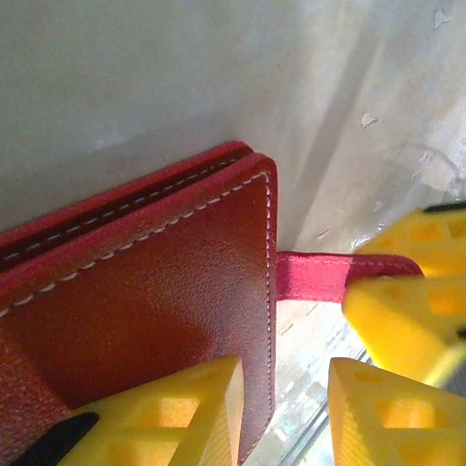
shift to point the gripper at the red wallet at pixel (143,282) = 2.5 centimeters left, then 3.6 centimeters up
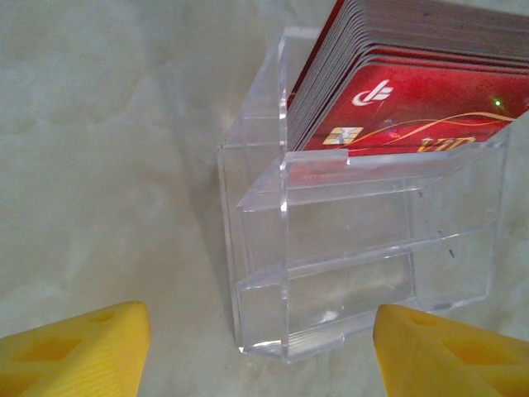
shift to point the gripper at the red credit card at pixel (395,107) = 3.9 centimeters right, then 5.5 centimeters up
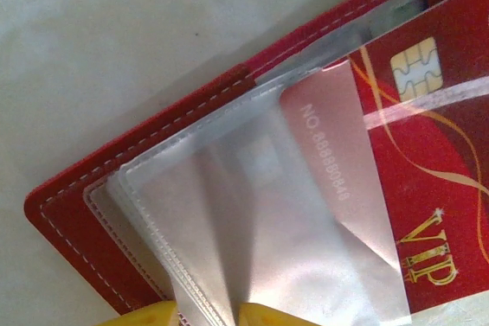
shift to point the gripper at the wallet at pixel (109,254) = 2.5 centimeters left, then 2.1 centimeters up
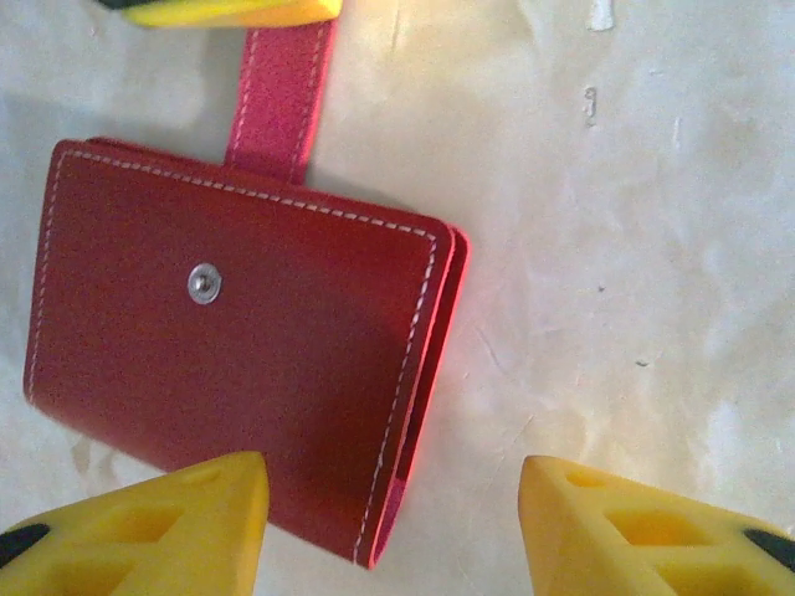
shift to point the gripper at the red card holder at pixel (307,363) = 1.8 centimeters left, then 1.5 centimeters up
